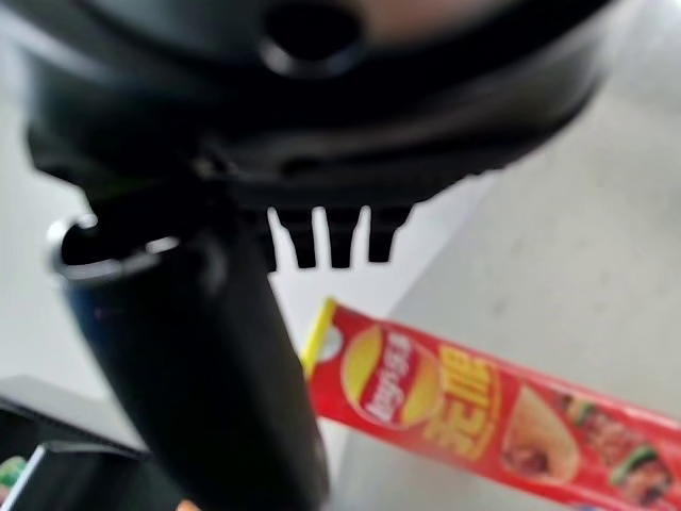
Which is the more faraway one, pixel (x=587, y=364) or pixel (x=421, y=413)?
Answer:
Pixel (x=587, y=364)
Tell me the distance between pixel (x=505, y=131) and pixel (x=73, y=142). (Unit: centimetres)
Answer:
Roughly 7.5 cm
Say the depth of pixel (x=285, y=350). (Unit: centimetres)
Answer:
Roughly 8.2 cm
the depth at pixel (x=73, y=142)? (Unit: centimetres)
Answer:
Roughly 5.2 cm
Depth estimate for pixel (x=75, y=211), please. (Unit: centimetres)
Answer:
Roughly 84.5 cm
